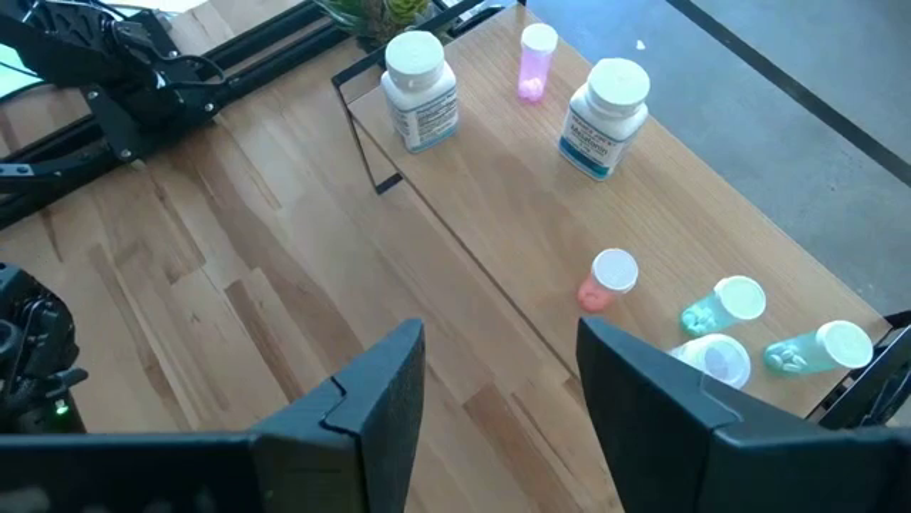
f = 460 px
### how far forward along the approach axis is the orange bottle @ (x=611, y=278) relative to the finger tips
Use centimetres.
15.7 centimetres

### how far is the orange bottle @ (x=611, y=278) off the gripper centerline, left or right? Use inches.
3.0 inches to the right

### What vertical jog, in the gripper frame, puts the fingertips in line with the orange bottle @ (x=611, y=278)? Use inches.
2.0 inches down

